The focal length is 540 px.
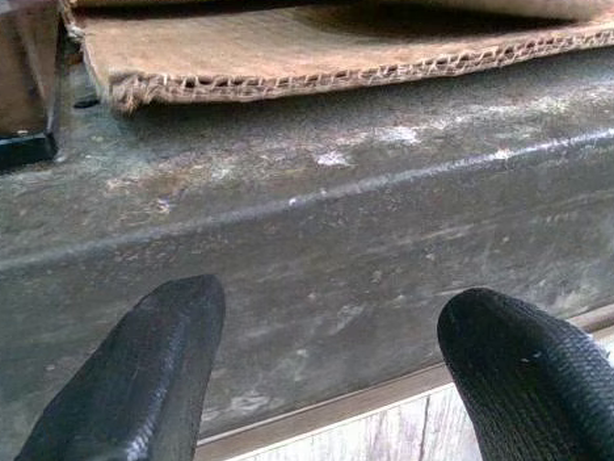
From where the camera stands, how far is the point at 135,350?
0.069 meters

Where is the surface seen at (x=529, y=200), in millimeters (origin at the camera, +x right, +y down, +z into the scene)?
(66, -9, 159)

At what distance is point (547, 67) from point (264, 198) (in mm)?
140

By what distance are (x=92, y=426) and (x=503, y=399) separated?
5.6cm

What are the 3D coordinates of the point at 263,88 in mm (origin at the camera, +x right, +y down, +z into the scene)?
(-12, -39, 148)

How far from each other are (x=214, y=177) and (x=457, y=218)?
6.9 centimetres

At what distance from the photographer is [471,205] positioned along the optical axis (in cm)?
15.2

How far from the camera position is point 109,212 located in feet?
0.403

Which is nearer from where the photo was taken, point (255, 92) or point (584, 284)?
point (255, 92)

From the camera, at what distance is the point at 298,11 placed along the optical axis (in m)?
0.302

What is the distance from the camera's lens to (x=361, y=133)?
0.157m

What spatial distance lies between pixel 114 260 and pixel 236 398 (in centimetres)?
6.5

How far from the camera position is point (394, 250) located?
14.9 cm

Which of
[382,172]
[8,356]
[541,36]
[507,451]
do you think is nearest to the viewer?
[507,451]

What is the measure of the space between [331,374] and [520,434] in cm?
10.3

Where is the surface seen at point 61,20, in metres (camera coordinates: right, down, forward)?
(-0.140, -0.119, 0.305)

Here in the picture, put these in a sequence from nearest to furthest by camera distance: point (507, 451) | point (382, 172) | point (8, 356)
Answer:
point (507, 451) → point (8, 356) → point (382, 172)

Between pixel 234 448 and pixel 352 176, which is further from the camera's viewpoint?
pixel 234 448

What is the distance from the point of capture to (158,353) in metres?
0.068

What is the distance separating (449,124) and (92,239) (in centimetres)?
10.7

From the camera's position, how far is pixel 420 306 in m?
0.167

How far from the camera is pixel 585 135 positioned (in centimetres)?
15.8

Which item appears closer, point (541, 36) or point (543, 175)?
point (543, 175)
